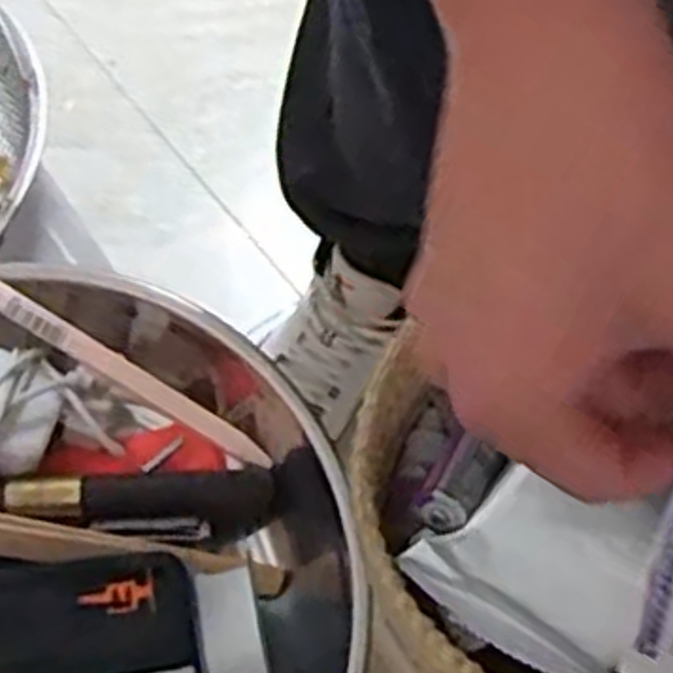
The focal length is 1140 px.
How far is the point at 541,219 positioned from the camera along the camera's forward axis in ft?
0.829

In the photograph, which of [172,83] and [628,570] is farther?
[172,83]

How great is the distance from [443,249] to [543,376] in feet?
0.121

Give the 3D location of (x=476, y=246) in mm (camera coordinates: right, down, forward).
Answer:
(31, -20, 258)

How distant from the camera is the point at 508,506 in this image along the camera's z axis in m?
0.331

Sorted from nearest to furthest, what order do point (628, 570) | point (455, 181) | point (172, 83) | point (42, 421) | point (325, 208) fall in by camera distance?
point (455, 181) < point (628, 570) < point (42, 421) < point (325, 208) < point (172, 83)

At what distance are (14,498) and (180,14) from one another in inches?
34.00

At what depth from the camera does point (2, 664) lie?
351 mm

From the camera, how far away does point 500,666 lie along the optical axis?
35.1cm

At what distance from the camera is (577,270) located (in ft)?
0.822

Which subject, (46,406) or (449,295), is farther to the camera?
(46,406)

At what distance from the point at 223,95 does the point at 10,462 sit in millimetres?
778

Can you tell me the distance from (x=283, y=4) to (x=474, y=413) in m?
0.993

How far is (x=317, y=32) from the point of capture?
78.9 centimetres

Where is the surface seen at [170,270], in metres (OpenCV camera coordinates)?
(-0.155, -0.061, 1.056)

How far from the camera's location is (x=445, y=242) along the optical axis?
263 millimetres

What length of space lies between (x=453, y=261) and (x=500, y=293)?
0.53 inches

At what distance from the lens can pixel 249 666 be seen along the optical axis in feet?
1.234

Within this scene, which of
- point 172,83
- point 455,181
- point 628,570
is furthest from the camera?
point 172,83

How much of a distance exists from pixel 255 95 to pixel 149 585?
84.1 centimetres

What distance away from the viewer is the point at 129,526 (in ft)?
1.382

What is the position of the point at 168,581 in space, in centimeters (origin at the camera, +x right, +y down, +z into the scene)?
(-5.4, 7.9, 36.1)
